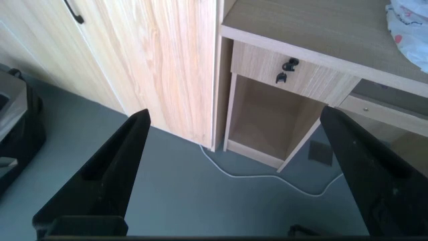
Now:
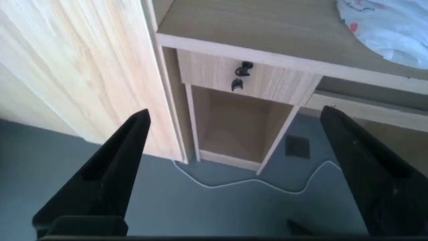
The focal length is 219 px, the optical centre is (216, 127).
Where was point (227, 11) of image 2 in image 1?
[282, 14]
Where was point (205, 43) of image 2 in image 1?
[262, 38]
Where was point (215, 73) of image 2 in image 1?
[262, 66]
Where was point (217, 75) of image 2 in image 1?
[263, 68]
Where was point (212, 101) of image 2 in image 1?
[246, 97]
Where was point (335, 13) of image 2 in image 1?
[382, 25]
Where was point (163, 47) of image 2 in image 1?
[223, 37]
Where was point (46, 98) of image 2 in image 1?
[107, 71]
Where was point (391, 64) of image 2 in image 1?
[426, 75]
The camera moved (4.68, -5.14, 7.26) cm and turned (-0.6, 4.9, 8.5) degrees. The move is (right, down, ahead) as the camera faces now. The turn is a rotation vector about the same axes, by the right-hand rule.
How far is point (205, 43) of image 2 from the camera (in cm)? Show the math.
Same point in image 1: (262, 38)
Lens distortion: small
With the camera's turn undone = (262, 38) rotated by (0.6, -4.9, -8.5) degrees = (229, 32)
Disparity in x = 229 − 205 = 24 px
Pixels from centre = 229 − 216 = 13 px
Depth = (focal length × move right − pixels from centre × move ahead) ÷ disparity = (219 × 4.68 − 13 × 7.26) ÷ 24 = (1024.92 − 94.38) ÷ 24 = 930.54 ÷ 24 = 38.8 cm
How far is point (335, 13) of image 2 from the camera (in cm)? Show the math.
Same point in image 1: (382, 25)
Lens distortion: small
With the camera's turn undone = (382, 25) rotated by (0.6, -4.9, -8.5) degrees = (339, 7)
Disparity in y = 7 − 13 = -6 px, too small to triangulate
Depth by eye ≈ 43.6 cm
